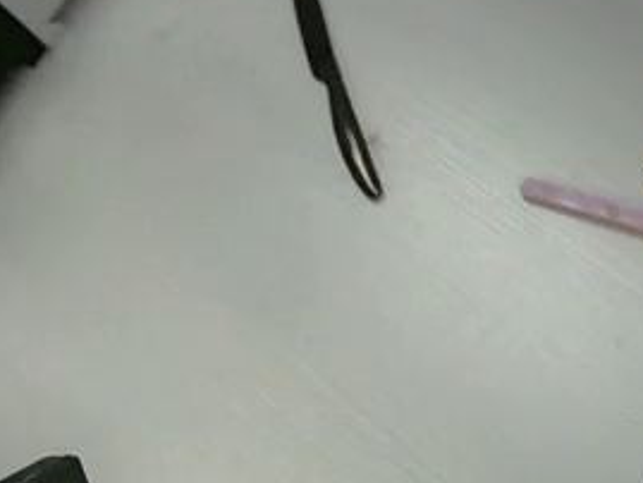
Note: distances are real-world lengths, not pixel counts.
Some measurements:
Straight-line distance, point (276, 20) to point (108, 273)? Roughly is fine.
8 inches.
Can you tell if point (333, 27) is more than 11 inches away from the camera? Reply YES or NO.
YES.
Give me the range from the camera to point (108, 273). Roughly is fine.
25 inches.
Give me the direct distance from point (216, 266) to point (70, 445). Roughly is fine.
6 inches.
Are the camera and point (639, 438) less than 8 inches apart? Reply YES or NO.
NO.
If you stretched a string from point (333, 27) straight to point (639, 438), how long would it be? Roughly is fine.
13 inches.
